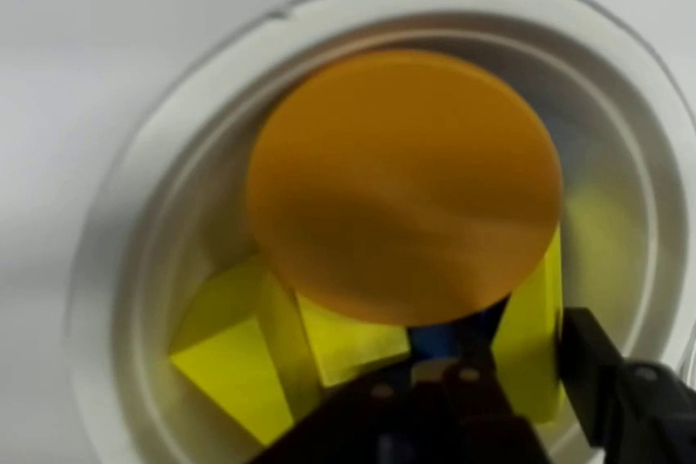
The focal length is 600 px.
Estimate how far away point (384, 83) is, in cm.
12.4
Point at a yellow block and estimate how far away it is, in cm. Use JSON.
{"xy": [527, 330], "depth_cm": 16.1}
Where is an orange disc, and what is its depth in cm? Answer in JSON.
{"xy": [403, 185], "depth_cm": 13.5}
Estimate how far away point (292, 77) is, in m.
0.124
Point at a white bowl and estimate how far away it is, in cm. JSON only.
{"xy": [531, 31], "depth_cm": 13.4}
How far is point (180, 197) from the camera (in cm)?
13.0
